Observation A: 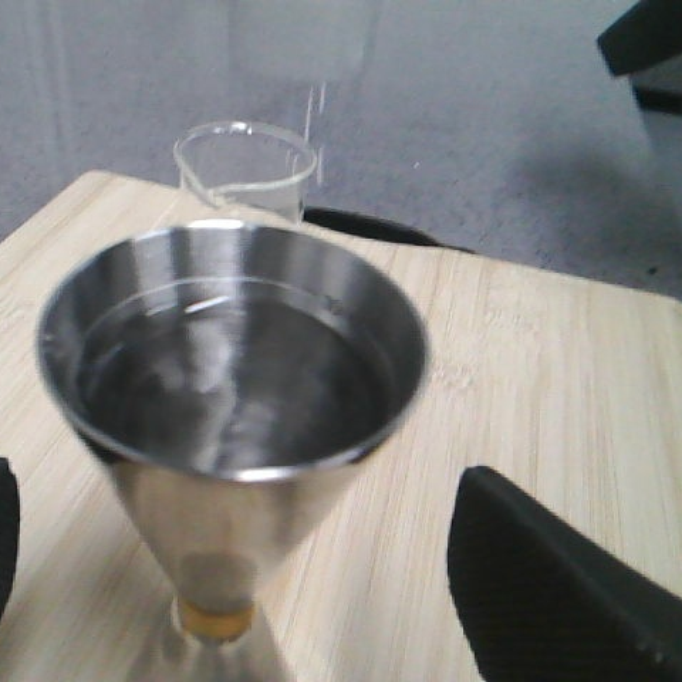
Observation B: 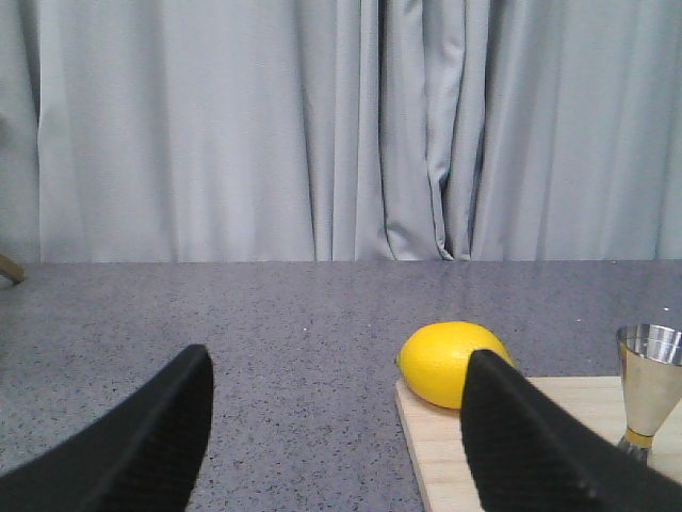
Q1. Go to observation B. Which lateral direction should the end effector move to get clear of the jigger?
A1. left

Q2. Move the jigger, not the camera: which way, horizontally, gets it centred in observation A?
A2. right

